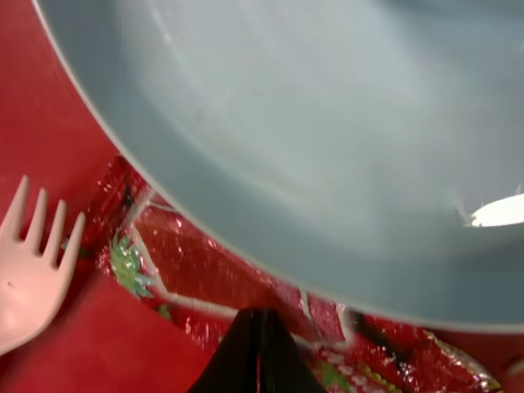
Is the shiny red snack wrapper at (368, 354) at a distance of less than 7.2 centimeters from the tips of the gripper fingers?
[A] No
[B] Yes
[B] Yes
